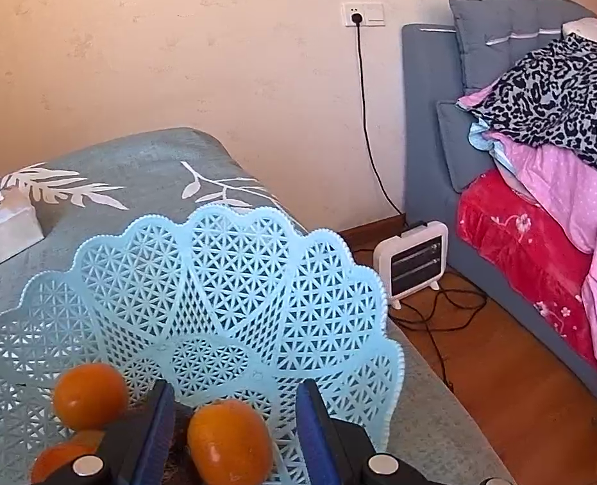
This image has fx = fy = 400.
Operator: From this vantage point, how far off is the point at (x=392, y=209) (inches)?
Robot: Roughly 64.8 in
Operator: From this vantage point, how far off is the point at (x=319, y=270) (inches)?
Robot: Roughly 8.0 in
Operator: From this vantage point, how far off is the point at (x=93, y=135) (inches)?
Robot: Roughly 40.1 in
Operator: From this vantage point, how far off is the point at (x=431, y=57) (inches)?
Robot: Roughly 50.6 in
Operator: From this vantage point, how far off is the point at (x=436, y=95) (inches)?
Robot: Roughly 52.1 in
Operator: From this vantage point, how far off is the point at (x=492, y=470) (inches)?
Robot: Roughly 5.9 in
